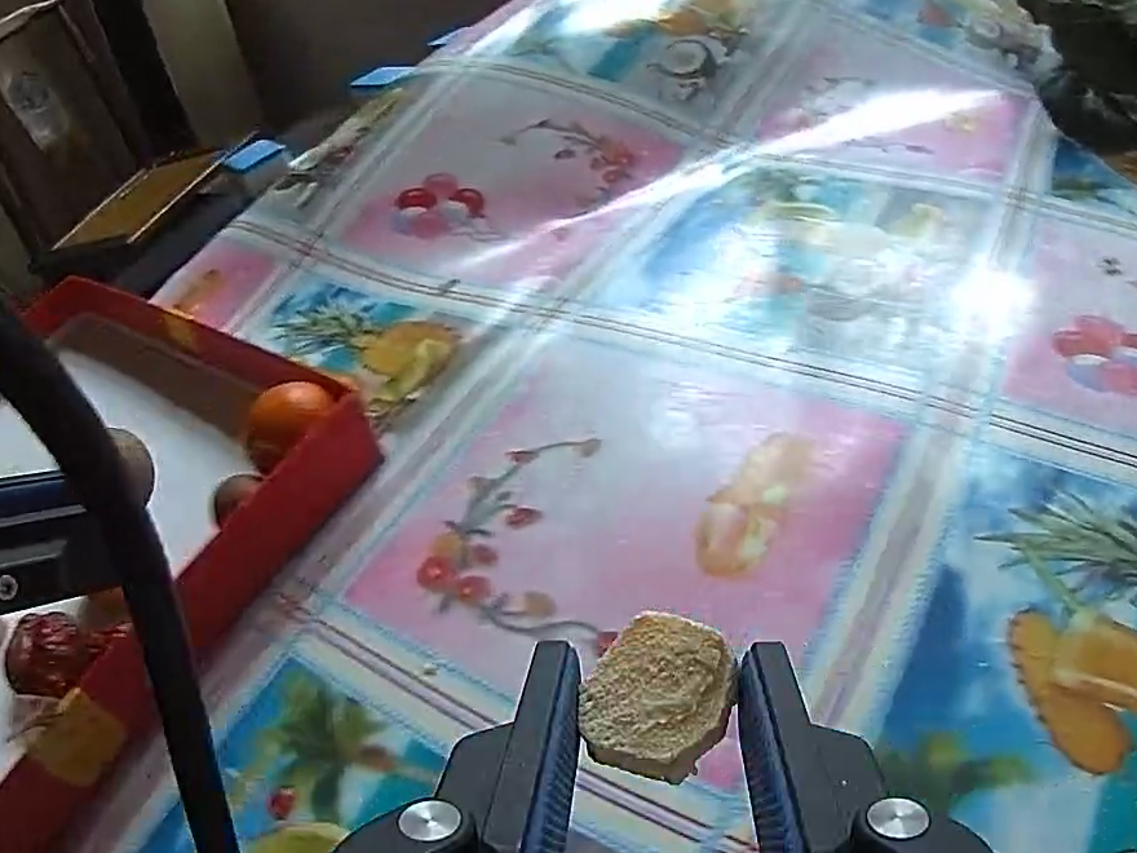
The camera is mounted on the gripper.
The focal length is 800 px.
> Hey, how wide's the tan slice at pixel 659,707? Give it in millimetres. Leave out the unit.
22
> Depth estimate for the tan slice at pixel 659,707, please. Give it in millimetres. Leave out the unit.
115
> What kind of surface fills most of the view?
A table with a colourful, shiny patterned cover
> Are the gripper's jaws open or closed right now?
Partly open, around a tan piece
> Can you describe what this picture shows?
A gripper with a rough tan piece between its jaws is above a glossy patterned tablecloth, with a red-sided box holding an orange fruit and other items on the left.
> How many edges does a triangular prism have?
A triangular prism has nine edges.
